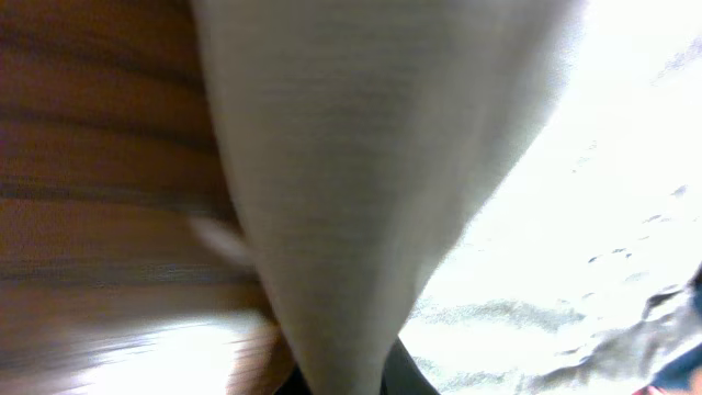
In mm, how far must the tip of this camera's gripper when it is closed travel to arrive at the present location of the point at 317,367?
31

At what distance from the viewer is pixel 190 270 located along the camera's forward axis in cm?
7.2

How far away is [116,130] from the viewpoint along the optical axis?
0.183ft

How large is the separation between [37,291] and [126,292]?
0.043 ft

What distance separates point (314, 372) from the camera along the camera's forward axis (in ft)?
0.20

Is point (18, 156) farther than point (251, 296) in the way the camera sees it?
No

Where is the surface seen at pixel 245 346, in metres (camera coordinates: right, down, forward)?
(-0.027, 0.037, 0.089)

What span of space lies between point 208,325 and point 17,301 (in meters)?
0.03

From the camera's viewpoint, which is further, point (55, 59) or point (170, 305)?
point (170, 305)

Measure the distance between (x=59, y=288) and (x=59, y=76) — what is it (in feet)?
0.12

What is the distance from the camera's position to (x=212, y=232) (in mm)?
72

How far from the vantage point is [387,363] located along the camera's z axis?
0.213 feet

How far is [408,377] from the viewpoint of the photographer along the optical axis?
2.46 inches

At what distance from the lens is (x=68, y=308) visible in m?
0.06

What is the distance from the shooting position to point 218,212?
0.07 m

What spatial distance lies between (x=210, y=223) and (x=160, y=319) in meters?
0.02

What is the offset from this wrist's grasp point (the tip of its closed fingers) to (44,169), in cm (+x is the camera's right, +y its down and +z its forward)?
(-4.6, -3.8, -4.2)

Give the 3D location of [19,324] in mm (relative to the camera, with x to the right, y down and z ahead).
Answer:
(-58, 22, 62)

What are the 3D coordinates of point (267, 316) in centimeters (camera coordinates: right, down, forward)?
(-2.2, 2.9, 8.9)

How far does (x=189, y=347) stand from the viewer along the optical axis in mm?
81

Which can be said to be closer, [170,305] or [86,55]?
[86,55]

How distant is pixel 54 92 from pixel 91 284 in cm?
3.4
